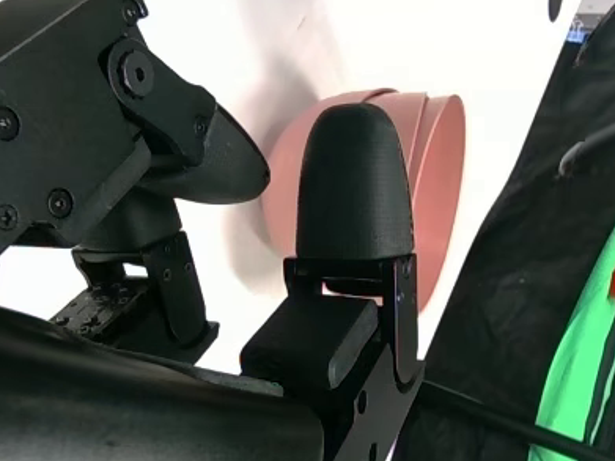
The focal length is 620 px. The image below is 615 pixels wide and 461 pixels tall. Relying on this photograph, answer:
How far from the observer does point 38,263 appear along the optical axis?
244mm

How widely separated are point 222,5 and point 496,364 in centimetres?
67.7

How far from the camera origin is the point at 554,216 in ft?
2.883

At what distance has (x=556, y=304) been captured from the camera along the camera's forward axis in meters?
0.832

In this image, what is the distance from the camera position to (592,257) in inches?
33.15

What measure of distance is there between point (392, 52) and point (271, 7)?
0.137 m

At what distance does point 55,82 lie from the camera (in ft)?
0.276

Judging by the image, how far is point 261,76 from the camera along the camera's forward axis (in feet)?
1.095

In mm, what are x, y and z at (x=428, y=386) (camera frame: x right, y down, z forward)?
(168, 216, 845)

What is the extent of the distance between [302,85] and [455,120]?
90 millimetres

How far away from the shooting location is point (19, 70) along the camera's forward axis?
8.0 centimetres

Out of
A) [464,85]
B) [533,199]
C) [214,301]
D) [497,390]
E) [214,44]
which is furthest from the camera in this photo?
[533,199]

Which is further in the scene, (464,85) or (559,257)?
(559,257)

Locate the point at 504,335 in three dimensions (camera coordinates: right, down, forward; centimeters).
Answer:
(27.3, 14.6, 84.3)

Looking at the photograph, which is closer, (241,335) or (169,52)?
(169,52)

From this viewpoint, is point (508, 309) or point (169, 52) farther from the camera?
point (508, 309)

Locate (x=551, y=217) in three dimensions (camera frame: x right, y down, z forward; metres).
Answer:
(0.350, -0.018, 0.879)

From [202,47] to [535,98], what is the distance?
54.0 cm

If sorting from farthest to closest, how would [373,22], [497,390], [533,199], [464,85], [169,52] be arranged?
[533,199], [497,390], [464,85], [373,22], [169,52]

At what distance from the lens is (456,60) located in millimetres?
536

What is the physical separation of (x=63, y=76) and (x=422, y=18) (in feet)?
1.399

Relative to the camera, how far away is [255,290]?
14.22 inches

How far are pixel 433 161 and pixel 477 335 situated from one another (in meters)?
0.562
